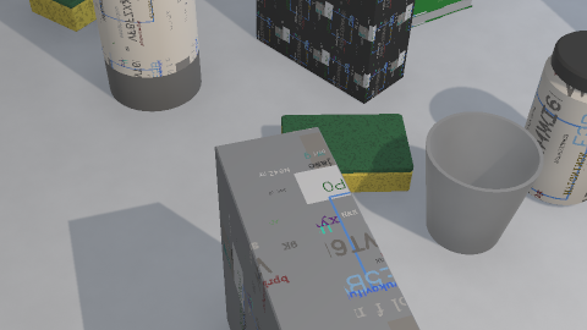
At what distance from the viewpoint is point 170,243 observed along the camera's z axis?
0.59 m

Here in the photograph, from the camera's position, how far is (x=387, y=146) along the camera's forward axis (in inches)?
25.07

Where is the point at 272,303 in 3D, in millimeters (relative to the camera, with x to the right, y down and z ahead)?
(-10, 65, 347)

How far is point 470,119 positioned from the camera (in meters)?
0.58

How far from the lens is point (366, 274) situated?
1.182 feet

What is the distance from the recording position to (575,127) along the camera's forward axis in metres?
0.57

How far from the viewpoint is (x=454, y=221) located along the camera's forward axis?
56.3cm

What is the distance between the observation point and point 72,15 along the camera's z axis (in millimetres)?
780

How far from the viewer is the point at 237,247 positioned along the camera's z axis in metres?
0.41

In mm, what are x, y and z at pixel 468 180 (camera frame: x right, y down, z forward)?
(147, 13, 619)

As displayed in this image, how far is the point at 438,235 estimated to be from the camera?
1.938ft
